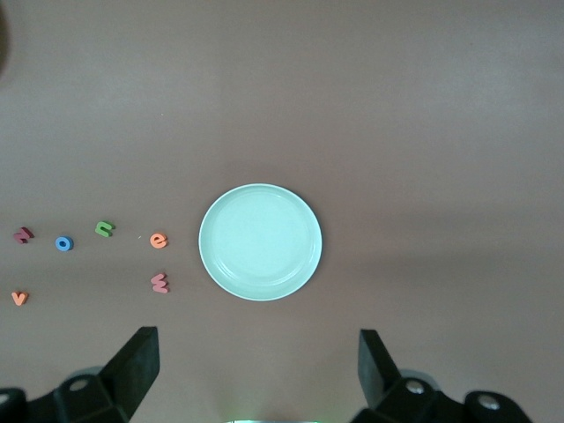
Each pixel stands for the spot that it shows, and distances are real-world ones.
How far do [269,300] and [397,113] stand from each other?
0.363m

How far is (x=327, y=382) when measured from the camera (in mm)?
636

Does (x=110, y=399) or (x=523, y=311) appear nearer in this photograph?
(x=110, y=399)

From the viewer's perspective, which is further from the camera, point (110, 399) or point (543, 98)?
point (543, 98)

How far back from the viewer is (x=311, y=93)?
51.9 cm

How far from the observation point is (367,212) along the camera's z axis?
55.9cm

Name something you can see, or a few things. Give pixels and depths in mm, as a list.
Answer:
- green plate [260, 242]: 572 mm

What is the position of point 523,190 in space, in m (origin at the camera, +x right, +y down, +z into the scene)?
(0.385, -0.036, 0.545)

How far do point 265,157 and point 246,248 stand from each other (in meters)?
0.155

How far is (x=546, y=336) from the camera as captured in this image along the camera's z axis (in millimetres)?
598

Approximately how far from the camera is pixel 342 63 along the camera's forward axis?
0.508m

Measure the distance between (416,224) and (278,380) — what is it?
1.253 feet

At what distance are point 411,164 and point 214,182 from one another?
12.43 inches

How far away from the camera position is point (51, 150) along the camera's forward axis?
0.548 metres

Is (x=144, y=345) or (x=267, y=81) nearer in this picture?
(x=144, y=345)

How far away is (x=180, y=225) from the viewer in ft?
1.879

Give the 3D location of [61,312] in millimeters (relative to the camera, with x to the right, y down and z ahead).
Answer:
(-406, 181, 615)

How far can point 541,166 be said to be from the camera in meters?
0.535
